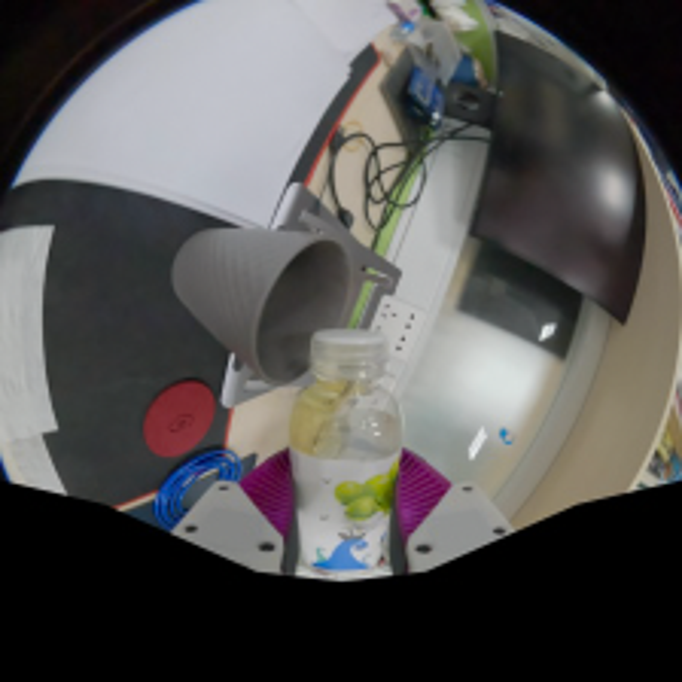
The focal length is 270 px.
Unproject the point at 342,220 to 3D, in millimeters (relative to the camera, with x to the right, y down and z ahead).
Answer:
(0, -144, 302)

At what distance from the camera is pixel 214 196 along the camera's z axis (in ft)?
0.48

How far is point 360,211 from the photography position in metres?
0.35

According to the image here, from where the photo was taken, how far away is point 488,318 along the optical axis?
393mm

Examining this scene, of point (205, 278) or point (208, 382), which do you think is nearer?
point (205, 278)

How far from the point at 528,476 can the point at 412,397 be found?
0.28 meters

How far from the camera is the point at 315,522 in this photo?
0.10m

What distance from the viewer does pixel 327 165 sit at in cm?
24.2

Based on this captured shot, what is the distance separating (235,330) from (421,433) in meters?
0.41

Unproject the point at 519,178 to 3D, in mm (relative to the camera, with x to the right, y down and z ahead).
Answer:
(264, -241, 270)

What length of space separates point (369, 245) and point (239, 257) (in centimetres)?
35.1

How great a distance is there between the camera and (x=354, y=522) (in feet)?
0.33

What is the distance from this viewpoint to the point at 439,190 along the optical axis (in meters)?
0.39

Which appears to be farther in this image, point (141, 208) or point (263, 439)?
point (263, 439)

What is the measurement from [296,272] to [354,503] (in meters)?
0.14

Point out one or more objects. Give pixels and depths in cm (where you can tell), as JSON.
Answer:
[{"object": "bottle", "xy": [354, 458], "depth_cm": 9.5}, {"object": "grey cup", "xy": [269, 293]}]

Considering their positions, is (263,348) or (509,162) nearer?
(263,348)

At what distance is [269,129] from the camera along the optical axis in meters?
0.15
